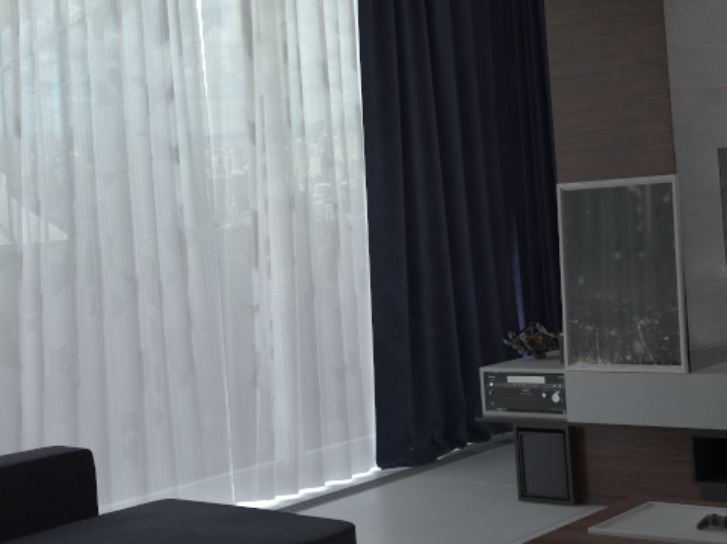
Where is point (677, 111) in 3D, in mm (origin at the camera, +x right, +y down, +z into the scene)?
(1128, -577, 4724)

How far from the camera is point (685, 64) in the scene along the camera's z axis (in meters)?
4.78

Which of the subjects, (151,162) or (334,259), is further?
(334,259)

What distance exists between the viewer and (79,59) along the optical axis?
4828mm

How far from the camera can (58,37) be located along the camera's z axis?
4.72 m

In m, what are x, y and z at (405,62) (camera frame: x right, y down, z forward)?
(0.20, -0.98, 6.19)

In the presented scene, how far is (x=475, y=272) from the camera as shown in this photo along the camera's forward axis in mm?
6625

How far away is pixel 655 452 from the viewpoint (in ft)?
15.9

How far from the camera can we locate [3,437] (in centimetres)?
457

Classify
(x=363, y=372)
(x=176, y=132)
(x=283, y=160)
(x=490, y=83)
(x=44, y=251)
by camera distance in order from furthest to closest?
(x=490, y=83), (x=363, y=372), (x=283, y=160), (x=176, y=132), (x=44, y=251)

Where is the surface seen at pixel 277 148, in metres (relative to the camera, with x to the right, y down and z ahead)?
(-0.36, -0.52, 5.58)

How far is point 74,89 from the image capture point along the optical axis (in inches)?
190

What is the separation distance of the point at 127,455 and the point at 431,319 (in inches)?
73.1

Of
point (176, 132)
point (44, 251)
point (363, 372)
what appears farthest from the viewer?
point (363, 372)

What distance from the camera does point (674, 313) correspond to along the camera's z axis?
471 cm

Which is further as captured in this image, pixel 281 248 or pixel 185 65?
pixel 281 248

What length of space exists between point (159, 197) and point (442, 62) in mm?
1850

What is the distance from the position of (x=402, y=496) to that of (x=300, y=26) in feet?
6.68

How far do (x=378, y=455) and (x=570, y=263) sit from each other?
5.07 feet

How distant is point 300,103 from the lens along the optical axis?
568 cm

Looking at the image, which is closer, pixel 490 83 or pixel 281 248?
pixel 281 248

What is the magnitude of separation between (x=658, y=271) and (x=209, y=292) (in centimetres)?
174

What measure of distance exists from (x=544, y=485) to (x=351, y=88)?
197 centimetres
